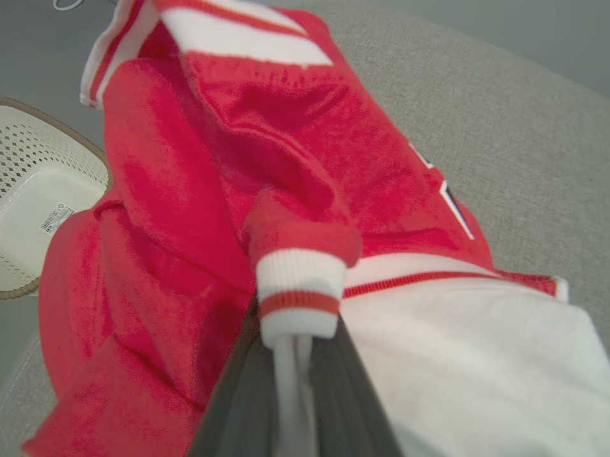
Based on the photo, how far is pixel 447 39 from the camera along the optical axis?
10.57 inches

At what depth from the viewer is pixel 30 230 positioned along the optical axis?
0.545 metres

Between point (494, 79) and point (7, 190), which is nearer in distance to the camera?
point (494, 79)

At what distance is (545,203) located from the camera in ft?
0.651

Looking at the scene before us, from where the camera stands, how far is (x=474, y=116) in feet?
0.744

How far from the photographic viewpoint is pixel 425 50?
0.845ft

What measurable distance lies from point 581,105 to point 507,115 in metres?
0.078

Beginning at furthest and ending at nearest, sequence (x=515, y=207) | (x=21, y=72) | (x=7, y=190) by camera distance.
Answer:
(x=21, y=72), (x=7, y=190), (x=515, y=207)

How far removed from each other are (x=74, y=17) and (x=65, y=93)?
0.237 metres

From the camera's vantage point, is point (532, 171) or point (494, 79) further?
point (494, 79)

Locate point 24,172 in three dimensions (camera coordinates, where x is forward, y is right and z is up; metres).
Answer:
(0.570, -0.529, 0.107)

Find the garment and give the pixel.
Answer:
[225,191]

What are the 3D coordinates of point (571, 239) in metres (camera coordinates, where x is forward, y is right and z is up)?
(0.189, 0.164, -0.007)

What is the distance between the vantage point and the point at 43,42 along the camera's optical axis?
0.718m

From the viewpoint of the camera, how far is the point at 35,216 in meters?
0.554

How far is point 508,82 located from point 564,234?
0.440 ft

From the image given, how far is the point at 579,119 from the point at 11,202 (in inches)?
32.44

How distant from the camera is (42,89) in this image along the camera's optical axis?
673mm
